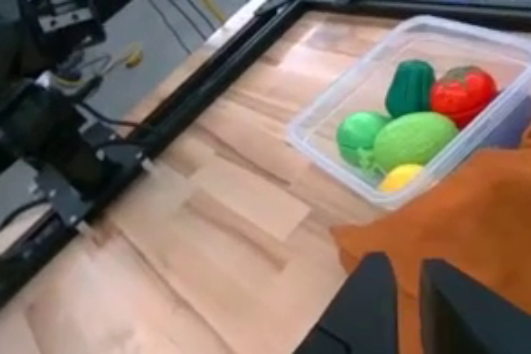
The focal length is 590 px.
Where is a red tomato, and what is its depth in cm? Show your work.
Pixel: (463, 93)
Edges: (441, 113), (484, 71)
Size in the image = √((484 - 441)² + (113 - 71)²) = 60 px
Actual size ≈ 4.7 cm
Distance from the camera = focal length · actual size / size in the image = 590 · 4.7 / 60 = 46.2 cm
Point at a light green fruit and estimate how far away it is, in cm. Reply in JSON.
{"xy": [414, 138], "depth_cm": 45.8}
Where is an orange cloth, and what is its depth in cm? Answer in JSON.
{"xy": [519, 219], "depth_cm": 36.1}
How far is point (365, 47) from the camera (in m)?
0.684
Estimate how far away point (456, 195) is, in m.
0.370
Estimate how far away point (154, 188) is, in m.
0.705
